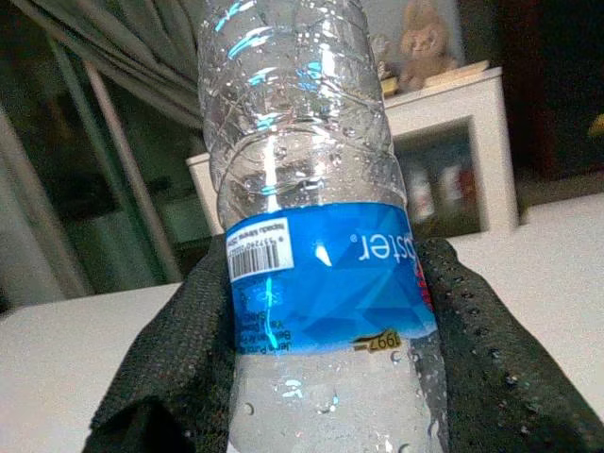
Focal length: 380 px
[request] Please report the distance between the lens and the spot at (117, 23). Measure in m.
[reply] 1.112 m.
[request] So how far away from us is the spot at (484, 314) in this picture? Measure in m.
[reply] 0.066 m.
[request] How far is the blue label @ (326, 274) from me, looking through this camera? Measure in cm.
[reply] 6.8 cm.
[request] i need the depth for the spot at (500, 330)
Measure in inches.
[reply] 2.5 in.
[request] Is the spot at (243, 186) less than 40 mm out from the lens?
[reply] No.
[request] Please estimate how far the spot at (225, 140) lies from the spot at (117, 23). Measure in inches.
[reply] 50.6 in.
